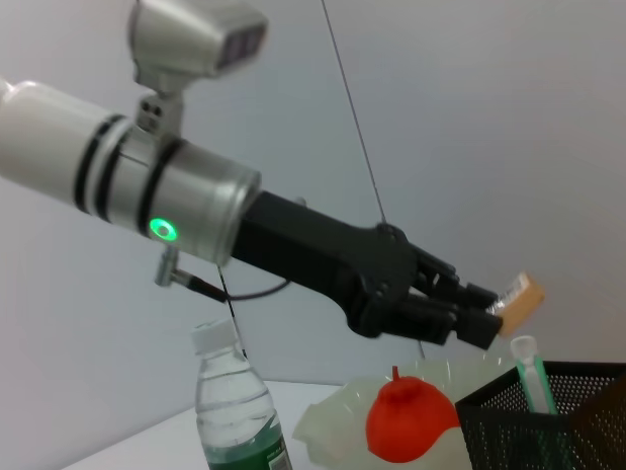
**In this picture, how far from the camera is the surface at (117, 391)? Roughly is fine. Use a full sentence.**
The depth of the surface at (117, 391) is 0.92 meters.

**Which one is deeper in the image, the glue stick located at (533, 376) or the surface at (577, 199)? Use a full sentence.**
Looking at the surface at (577, 199) and the glue stick located at (533, 376), the one further back is the surface at (577, 199).

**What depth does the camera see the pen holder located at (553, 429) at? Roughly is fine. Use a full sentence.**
Looking through the camera, the pen holder located at (553, 429) is about 0.30 meters away.

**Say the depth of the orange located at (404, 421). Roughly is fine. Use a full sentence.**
The estimated depth of the orange located at (404, 421) from the camera is 0.53 meters.

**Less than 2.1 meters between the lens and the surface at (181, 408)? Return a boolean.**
true

